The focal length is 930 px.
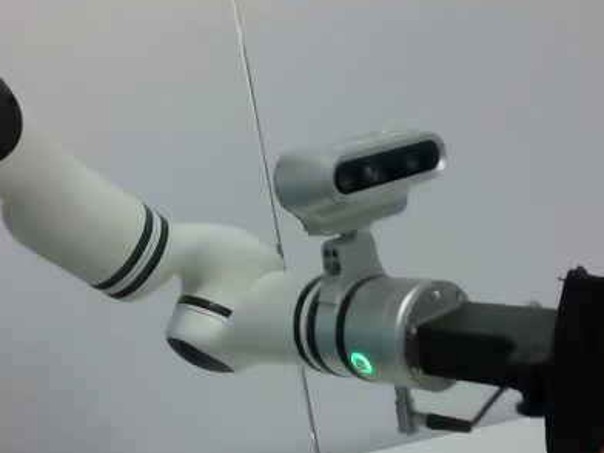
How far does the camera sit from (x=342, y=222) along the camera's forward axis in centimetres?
51.1

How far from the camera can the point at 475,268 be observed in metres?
0.92

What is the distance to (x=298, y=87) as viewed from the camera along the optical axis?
88.4 cm

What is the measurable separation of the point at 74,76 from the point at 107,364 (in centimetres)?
26.5

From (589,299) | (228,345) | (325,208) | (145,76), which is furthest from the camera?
(145,76)

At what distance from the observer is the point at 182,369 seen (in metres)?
0.88

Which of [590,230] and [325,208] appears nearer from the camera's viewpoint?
[325,208]

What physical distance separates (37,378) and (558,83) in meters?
0.57

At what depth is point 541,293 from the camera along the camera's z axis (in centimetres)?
92.5

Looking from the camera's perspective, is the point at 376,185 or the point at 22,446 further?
the point at 22,446

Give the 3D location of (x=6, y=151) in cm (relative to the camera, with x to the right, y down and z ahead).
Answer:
(-15.4, -3.9, 49.6)

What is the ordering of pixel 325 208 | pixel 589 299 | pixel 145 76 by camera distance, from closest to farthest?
pixel 589 299
pixel 325 208
pixel 145 76

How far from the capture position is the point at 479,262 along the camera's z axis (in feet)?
3.00

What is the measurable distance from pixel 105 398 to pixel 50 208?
388mm

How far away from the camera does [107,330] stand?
872mm

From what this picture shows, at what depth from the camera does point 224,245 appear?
0.61 m

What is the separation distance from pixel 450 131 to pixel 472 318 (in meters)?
0.45

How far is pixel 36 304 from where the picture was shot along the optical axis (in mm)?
862

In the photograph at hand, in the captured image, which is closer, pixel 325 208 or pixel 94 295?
pixel 325 208

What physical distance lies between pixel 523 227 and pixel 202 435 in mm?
374

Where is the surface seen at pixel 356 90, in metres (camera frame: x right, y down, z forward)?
(0.052, -0.129, 0.892)

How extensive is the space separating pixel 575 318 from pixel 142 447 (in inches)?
24.97

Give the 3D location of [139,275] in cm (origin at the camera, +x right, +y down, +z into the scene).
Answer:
(-10.0, 3.0, 57.7)
